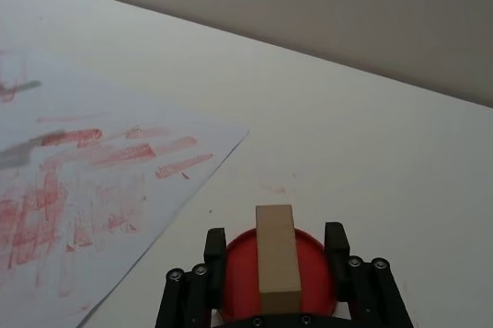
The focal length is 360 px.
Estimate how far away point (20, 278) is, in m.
0.19
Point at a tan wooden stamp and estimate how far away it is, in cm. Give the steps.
Pixel: (277, 256)
Edge pixels: (257, 260), (298, 257)
Size in pixels = sqrt((298 - 257)^2 + (260 - 257)^2) = 41 px
Physical size: about 1.7 cm
Distance = focal length * physical size / size in pixels = 360 * 1.7 / 41 = 14.9 cm
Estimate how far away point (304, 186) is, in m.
0.25
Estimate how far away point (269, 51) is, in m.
0.38
